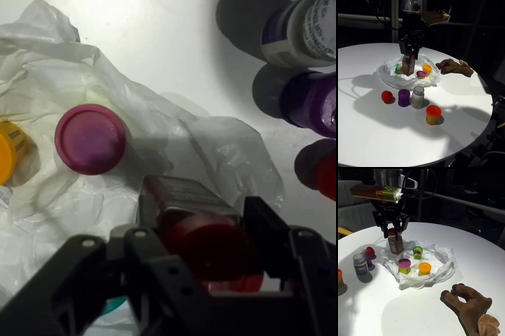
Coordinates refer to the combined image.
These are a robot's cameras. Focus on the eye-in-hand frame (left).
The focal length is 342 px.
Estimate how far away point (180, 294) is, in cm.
8.7
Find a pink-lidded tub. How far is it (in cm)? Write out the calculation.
Location: (90, 139)
Edge pixels: (54, 140), (126, 140)
Size in the image = 126 - 54 = 72 px
Real size: about 5.0 cm
Depth = focal length * real size / size in the image = 342 * 5.0 / 72 = 23.8 cm
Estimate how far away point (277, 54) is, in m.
0.245
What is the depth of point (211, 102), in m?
0.287
